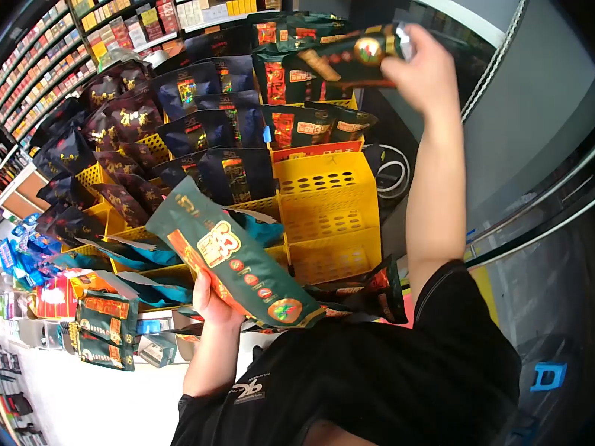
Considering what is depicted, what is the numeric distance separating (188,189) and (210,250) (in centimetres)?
7.8

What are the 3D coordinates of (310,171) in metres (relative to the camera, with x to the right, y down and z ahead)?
(0.036, -0.145, 0.628)

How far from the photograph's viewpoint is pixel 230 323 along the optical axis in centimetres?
30.8

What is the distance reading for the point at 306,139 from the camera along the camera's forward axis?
515 millimetres

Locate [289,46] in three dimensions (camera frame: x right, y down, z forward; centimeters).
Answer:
(-1.4, -41.4, 41.5)

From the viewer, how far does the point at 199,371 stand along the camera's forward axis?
300 millimetres

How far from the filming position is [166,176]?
0.424 meters

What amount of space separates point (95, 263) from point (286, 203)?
1.964ft

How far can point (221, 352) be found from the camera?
30.6 cm

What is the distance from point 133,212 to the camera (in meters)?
0.456

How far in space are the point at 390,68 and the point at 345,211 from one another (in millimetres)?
505

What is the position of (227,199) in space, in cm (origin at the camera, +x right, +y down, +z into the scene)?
(-16.6, -5.7, 52.1)

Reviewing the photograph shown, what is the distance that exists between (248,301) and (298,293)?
62 mm

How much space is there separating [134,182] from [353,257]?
65.0 cm

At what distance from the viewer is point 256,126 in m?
0.504

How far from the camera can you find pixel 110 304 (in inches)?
17.97

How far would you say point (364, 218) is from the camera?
0.668m
